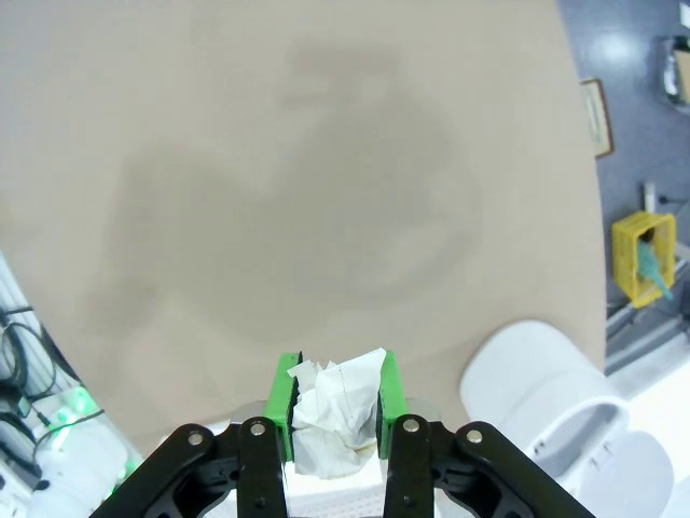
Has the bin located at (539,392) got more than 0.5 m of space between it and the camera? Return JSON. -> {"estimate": false}
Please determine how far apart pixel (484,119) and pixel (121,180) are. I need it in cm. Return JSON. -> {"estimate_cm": 31.3}
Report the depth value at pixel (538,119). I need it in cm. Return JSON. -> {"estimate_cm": 30.1}
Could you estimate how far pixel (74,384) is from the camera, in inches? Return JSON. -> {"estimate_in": 20.8}
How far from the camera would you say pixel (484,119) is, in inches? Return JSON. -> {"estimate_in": 11.8}
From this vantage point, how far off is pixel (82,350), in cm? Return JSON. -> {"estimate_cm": 35.0}
